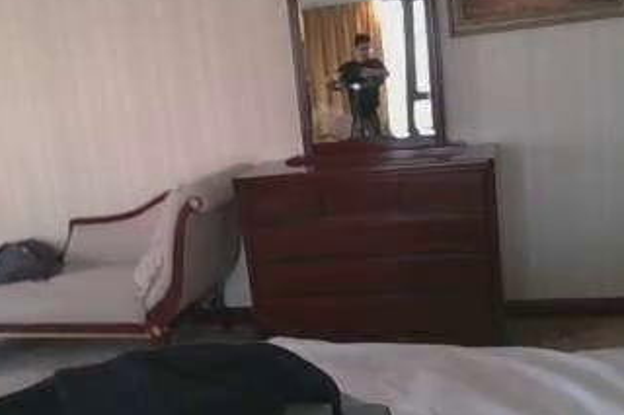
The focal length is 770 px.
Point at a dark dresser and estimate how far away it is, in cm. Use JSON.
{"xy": [363, 248], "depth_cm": 339.8}
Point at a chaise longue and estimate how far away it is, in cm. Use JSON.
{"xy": [69, 283], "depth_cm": 388.3}
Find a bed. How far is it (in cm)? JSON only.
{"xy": [597, 392], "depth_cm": 159.7}
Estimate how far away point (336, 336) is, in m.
3.47
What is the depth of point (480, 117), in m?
3.59
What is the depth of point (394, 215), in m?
3.33
